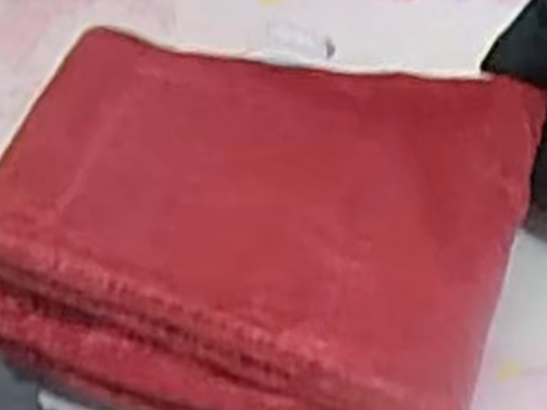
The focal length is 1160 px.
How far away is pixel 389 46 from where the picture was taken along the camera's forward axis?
995 mm

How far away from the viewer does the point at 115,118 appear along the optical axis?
28.35 inches

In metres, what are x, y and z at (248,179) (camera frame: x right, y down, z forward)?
(-0.015, -0.015, 0.705)

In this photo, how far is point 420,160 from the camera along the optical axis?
0.715m

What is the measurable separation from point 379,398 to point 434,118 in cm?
19.4

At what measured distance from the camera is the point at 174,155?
709mm

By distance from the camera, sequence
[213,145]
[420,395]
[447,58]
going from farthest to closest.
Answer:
[447,58], [213,145], [420,395]

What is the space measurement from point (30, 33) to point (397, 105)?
376 millimetres

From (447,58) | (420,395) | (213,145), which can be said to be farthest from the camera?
(447,58)

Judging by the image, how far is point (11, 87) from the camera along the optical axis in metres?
0.918

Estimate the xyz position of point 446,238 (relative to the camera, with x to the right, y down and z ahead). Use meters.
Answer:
(0.105, 0.020, 0.700)

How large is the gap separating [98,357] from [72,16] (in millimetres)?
409

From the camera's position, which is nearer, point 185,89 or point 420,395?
point 420,395

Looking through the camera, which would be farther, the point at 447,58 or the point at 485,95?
the point at 447,58

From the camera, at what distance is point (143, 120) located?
2.364 feet

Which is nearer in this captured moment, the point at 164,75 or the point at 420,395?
the point at 420,395

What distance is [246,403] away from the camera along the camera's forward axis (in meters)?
0.632

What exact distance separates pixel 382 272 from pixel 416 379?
0.260ft

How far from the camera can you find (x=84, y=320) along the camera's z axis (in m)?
0.652

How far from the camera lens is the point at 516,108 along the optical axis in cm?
73.2

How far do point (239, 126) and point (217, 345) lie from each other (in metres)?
0.151

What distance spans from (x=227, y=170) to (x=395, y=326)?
14.0 cm

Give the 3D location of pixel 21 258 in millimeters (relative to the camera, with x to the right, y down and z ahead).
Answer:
(-138, 30, 648)
